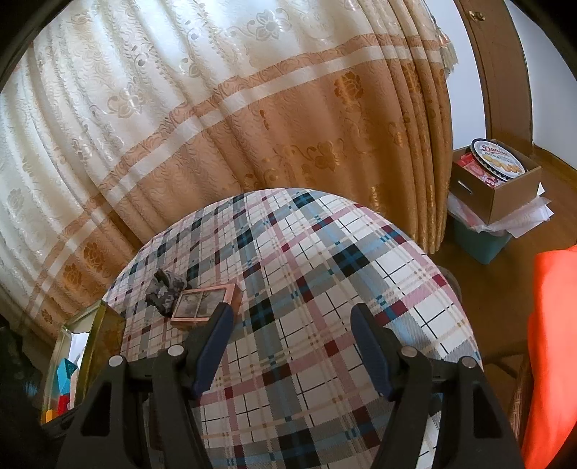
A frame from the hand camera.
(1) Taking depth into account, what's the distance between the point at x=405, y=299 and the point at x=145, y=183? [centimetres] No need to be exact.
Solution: The distance is about 46 cm.
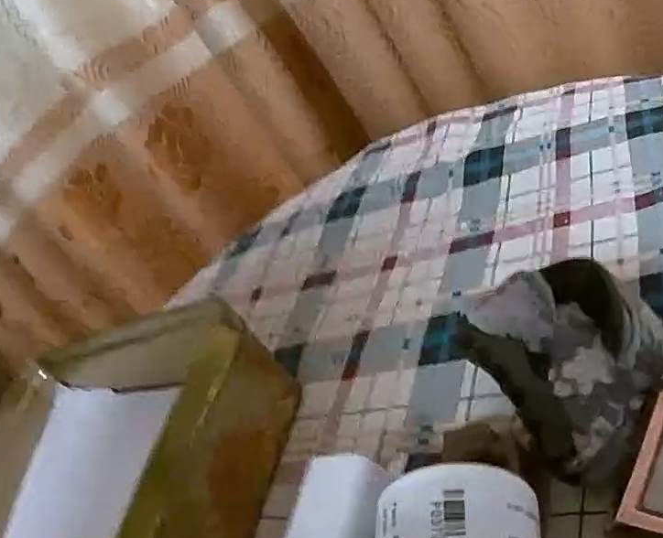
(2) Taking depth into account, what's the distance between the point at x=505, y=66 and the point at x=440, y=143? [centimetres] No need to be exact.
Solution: The distance is about 8 cm.
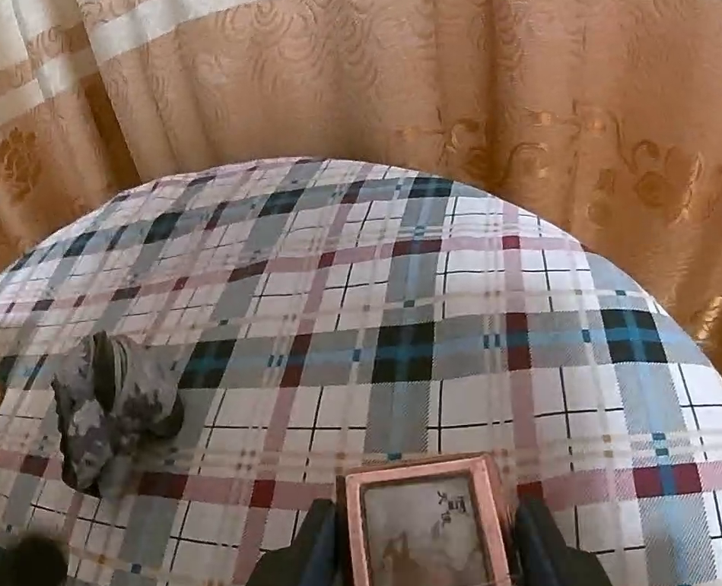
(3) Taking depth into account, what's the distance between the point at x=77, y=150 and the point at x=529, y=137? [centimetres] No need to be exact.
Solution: The distance is about 40 cm.
